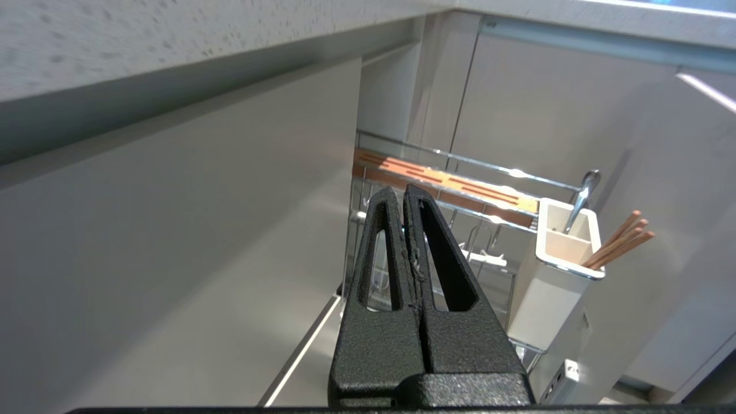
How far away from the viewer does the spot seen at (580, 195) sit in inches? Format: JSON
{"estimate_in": 21.4}
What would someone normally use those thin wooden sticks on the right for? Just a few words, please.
Picking up and eating food
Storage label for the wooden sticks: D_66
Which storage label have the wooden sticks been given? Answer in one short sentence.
The wooden sticks have the storage label D_66.
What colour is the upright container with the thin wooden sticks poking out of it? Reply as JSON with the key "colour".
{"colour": "white"}
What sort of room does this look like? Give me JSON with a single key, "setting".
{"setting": "kitchen"}
